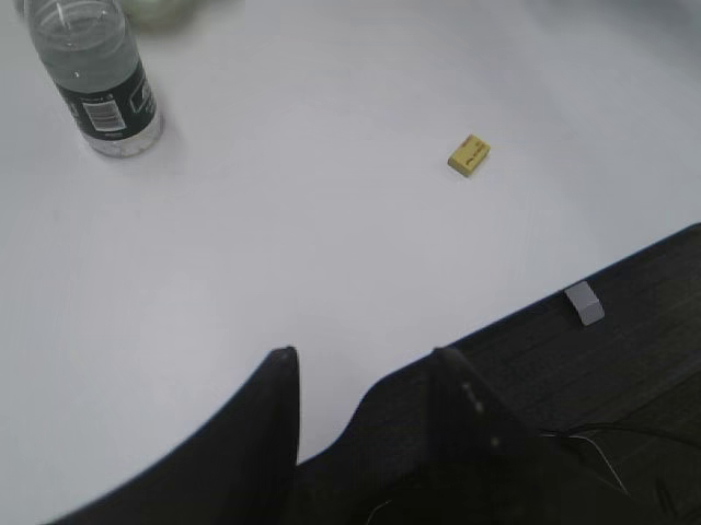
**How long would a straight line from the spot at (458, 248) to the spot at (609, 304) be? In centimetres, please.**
94.1 cm

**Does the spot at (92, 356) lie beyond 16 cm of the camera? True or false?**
True

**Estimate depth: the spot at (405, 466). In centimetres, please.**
102.2 cm

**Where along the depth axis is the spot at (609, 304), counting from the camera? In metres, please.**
1.211 m

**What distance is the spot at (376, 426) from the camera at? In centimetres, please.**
105.2 cm

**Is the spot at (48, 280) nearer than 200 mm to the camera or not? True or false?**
False

